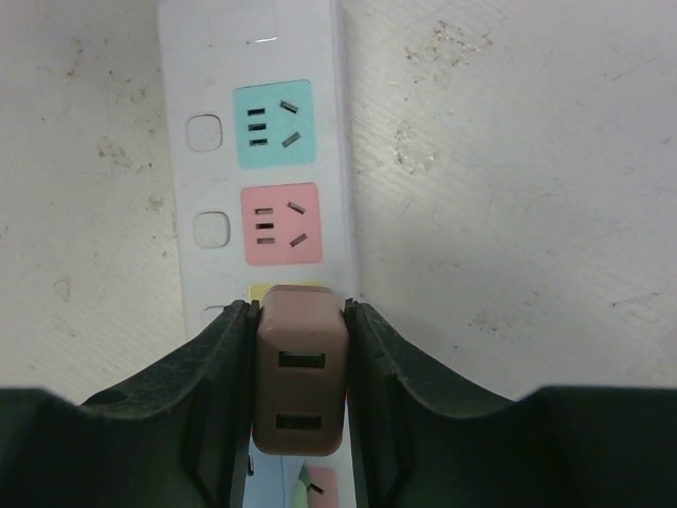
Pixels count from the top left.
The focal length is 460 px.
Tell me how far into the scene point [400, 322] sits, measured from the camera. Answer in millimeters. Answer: 225 millimeters.
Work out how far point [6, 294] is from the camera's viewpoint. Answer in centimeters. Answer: It's roughly 24.7 centimeters from the lens.
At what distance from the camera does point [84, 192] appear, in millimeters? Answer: It's roughly 236 millimeters from the lens.
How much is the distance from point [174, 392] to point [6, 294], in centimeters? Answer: It's about 23.7 centimeters.
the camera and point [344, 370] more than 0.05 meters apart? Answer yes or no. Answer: yes
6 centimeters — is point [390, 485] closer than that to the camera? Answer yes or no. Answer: no
